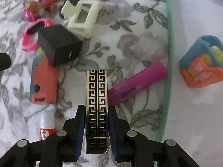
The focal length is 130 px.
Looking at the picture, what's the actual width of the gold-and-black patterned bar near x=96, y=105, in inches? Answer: 0.8
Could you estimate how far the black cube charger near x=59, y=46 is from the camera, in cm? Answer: 14.2
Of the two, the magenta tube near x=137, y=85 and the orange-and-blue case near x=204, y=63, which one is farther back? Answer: magenta tube
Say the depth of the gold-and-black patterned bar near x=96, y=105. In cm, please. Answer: 11.5
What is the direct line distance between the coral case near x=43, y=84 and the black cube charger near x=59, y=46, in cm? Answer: 5.3
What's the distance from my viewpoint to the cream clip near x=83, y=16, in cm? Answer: 16.6
